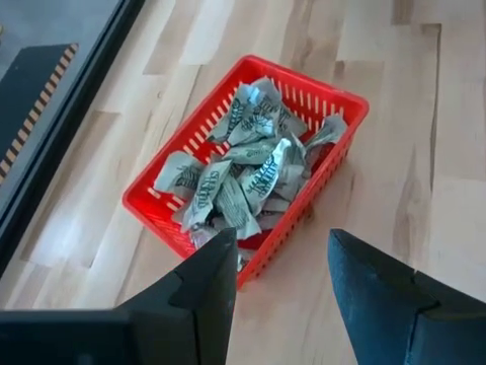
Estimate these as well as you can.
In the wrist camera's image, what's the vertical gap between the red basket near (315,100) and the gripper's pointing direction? 3.1 cm up.
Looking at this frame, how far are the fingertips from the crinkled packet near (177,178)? Around 14.7 cm.
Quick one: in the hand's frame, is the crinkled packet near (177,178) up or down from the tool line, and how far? 2.2 cm down.
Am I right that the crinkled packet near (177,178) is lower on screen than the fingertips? No.
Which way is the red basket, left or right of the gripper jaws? Right.
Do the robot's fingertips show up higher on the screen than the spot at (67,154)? No.
